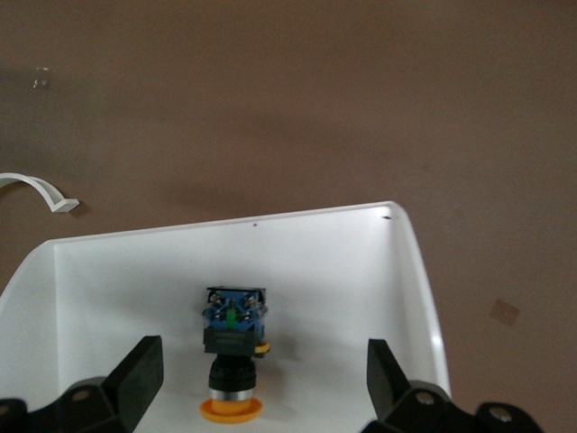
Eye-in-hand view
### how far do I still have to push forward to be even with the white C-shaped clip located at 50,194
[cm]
31.2 cm.

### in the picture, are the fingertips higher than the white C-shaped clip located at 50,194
No.

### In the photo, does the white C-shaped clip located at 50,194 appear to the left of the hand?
Yes.

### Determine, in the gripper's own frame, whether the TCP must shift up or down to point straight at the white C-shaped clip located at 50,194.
Up.

